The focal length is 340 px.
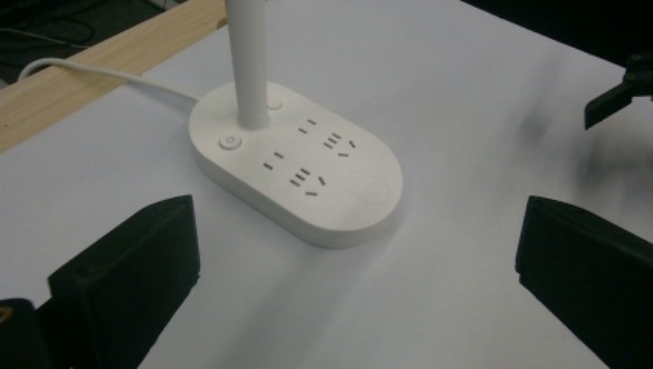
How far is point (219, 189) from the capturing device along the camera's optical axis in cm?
26.3

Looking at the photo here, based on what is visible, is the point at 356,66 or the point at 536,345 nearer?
the point at 536,345

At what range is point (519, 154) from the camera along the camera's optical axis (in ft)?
1.074

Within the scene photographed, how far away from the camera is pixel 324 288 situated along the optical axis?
232 mm

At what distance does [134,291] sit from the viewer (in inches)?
2.52

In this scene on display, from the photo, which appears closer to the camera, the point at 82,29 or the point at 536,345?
the point at 536,345

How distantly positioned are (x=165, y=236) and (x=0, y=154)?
11.36 inches

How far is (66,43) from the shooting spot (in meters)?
1.414

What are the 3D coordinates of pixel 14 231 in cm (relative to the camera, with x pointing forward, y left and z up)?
(22.7, 21.4, -3.2)

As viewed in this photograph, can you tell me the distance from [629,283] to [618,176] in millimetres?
353

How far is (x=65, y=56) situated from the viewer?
1.375 m

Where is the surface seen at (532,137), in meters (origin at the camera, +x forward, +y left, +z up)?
(0.342, -0.212, 0.049)

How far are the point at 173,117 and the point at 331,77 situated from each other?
162mm

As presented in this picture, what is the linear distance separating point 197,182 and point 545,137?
0.343 meters

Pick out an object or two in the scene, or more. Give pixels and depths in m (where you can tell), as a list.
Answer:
- white cable (108, 73)
- round button (230, 142): 0.250 m

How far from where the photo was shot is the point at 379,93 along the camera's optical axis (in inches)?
13.79

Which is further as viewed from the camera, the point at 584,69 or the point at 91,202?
the point at 584,69

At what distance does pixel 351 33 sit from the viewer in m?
0.403
